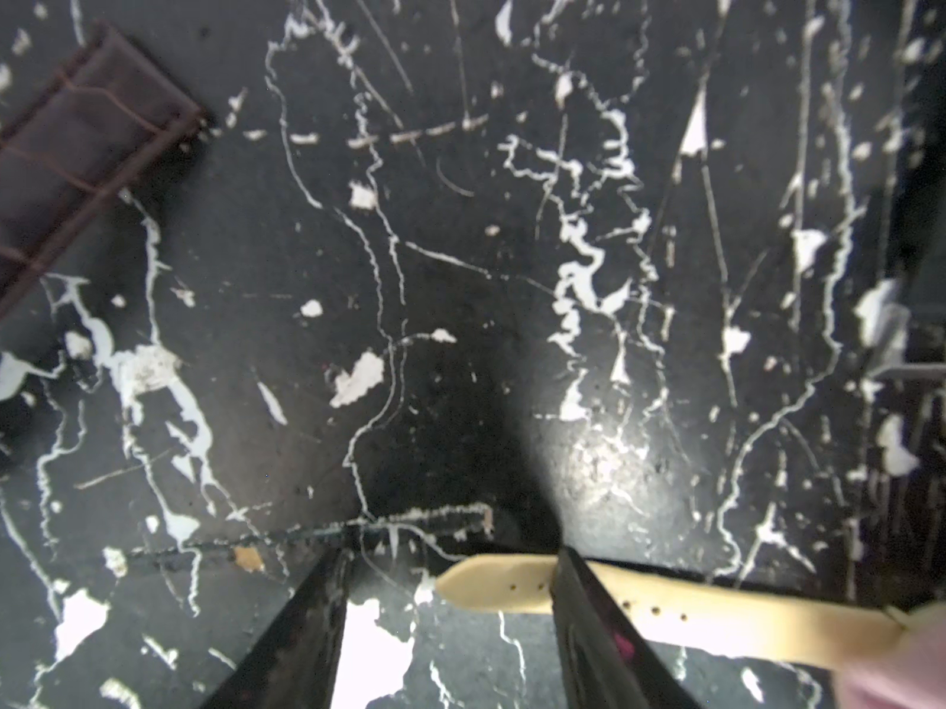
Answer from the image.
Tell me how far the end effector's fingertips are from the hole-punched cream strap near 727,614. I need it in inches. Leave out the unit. 2.5
